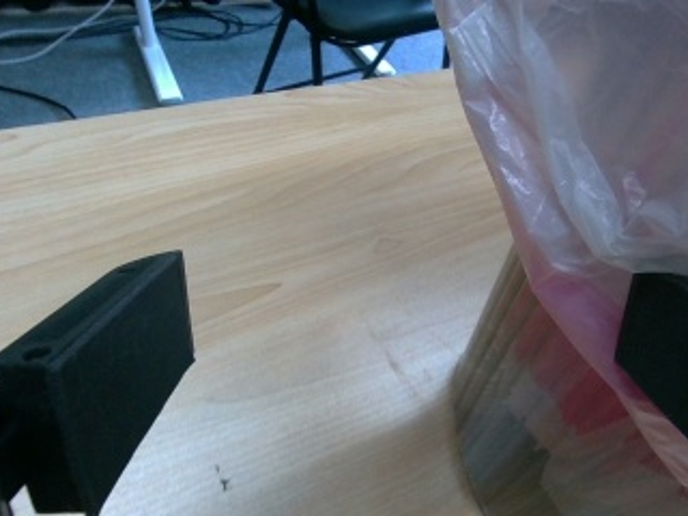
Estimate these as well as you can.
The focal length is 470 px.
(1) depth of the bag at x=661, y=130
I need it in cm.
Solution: 8.4
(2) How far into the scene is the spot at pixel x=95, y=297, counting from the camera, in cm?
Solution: 7.5
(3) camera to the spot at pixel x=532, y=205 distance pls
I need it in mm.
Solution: 100
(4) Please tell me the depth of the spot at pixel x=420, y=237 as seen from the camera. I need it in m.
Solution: 0.303
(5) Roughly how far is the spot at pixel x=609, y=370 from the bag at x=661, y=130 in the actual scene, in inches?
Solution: 1.9
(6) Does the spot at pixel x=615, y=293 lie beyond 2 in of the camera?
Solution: yep
